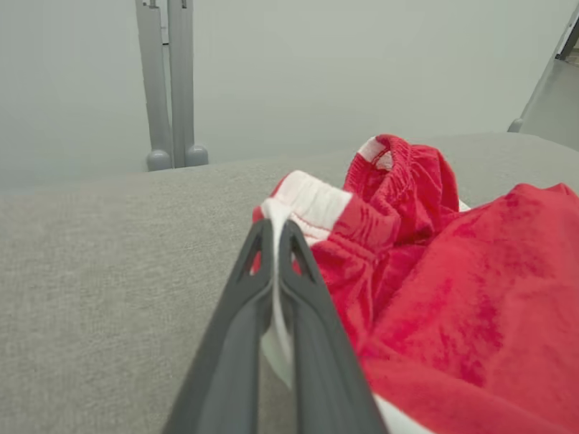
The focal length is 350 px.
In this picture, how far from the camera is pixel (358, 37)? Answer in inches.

approx. 25.2 in

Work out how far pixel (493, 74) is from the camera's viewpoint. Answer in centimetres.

approx. 86.1 cm

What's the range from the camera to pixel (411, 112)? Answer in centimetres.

approx. 81.1 cm

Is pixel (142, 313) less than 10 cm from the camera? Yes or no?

no

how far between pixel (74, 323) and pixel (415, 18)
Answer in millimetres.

approx. 746 mm

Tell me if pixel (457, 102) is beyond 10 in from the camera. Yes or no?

yes

